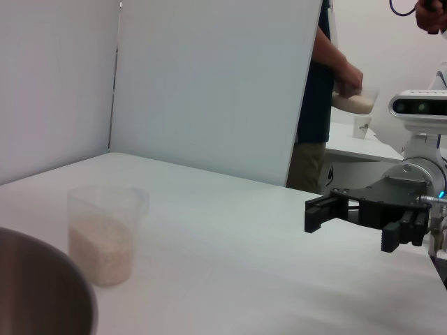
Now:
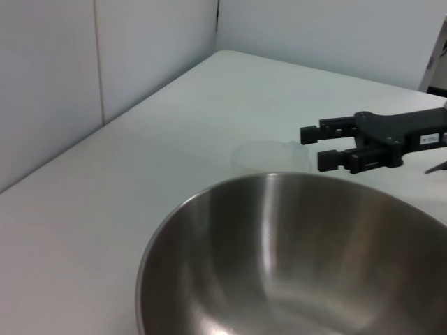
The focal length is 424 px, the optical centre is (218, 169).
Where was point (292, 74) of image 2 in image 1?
[173, 171]
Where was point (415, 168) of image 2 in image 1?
[265, 234]
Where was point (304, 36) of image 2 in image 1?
[186, 142]
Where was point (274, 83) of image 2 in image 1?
[155, 176]
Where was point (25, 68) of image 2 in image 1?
out of view
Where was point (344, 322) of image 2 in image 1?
out of view
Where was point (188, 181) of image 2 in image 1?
[39, 238]
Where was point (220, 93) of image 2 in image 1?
[99, 179]
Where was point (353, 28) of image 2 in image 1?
[225, 136]
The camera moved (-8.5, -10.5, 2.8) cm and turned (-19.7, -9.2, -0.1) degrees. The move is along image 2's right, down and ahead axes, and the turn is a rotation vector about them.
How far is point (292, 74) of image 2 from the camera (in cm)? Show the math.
In image 1: (173, 171)
Lens distortion: small
Without the rotation = (173, 171) rotated by (19.7, 9.2, 0.1) degrees = (241, 19)
Disparity in y = 19 − 74 = -55 px
Pixels from centre = 19 − 169 = -150 px
Depth = (focal length × move down − pixels from centre × move ahead) ÷ disparity = (424 × (-10.5) − (-150) × 2.8) ÷ (-55) = (-4452 − (-420)) ÷ (-55) = -4032 ÷ (-55) = 73.3 cm
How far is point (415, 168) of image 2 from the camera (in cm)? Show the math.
In image 1: (265, 234)
Lens distortion: small
Without the rotation = (265, 234) rotated by (19.7, 9.2, 0.1) degrees = (337, 86)
Disparity in y = 86 − 168 = -82 px
Pixels from centre = 86 − 169 = -83 px
Depth = (focal length × move down − pixels from centre × move ahead) ÷ disparity = (424 × (-10.5) − (-83) × 2.8) ÷ (-82) = (-4452 − (-232.4)) ÷ (-82) = -4219.6 ÷ (-82) = 51.5 cm
